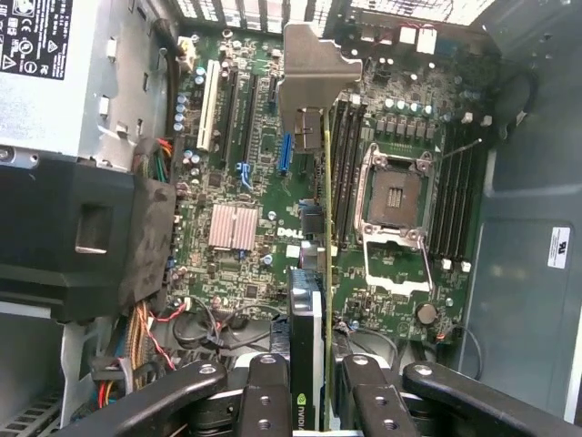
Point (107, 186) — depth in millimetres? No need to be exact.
227 millimetres
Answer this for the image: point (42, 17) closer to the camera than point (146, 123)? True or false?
True
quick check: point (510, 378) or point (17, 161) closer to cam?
Point (17, 161)
